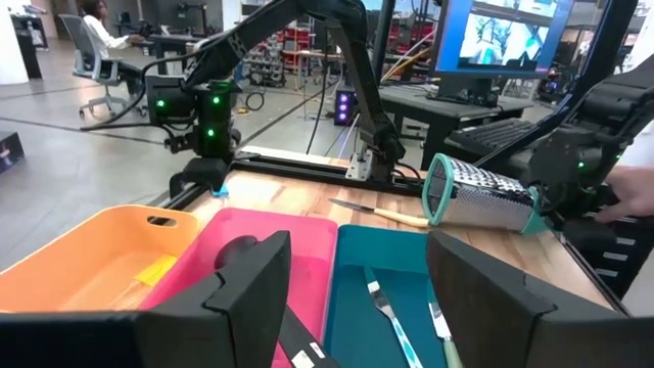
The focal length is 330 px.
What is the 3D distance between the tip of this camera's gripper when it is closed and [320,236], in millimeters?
398

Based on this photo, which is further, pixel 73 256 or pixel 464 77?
pixel 464 77

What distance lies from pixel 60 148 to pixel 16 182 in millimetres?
594

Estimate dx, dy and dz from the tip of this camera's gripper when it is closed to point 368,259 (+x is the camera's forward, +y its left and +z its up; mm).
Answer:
(404, -50, -92)

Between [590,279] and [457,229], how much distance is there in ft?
0.70

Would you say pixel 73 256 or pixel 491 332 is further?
pixel 73 256

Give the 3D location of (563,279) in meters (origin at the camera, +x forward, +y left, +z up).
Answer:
(0.515, -0.368, -0.145)

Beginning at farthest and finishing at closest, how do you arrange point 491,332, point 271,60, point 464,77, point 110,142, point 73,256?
point 271,60, point 110,142, point 464,77, point 73,256, point 491,332

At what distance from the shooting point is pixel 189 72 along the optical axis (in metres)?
0.52

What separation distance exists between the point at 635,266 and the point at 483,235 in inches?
13.96

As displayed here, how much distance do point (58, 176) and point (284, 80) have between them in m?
3.16

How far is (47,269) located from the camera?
36.7 centimetres

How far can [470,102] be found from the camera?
1.15 metres

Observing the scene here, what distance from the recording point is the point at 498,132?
3.201 ft

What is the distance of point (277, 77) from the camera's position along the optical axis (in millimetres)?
4836

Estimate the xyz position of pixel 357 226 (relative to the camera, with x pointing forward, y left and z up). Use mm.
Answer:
(490, -40, -57)

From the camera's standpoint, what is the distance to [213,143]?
57.8cm

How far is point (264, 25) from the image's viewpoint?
1.701 ft

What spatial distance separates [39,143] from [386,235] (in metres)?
3.60

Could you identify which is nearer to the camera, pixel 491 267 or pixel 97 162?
pixel 491 267

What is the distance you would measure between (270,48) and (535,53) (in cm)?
405.5

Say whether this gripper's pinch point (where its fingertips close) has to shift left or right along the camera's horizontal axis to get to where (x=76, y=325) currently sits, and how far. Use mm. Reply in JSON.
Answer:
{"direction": "left", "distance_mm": 37}

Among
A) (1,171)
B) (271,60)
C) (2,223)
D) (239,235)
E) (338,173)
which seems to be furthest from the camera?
(271,60)

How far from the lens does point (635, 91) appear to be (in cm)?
35.7

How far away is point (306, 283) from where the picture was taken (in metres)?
0.44

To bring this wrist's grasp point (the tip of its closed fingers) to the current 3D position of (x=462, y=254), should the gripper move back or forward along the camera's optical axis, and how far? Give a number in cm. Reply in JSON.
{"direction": "back", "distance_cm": 2.4}

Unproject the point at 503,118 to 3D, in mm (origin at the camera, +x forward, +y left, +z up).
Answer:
(1199, -632, 253)
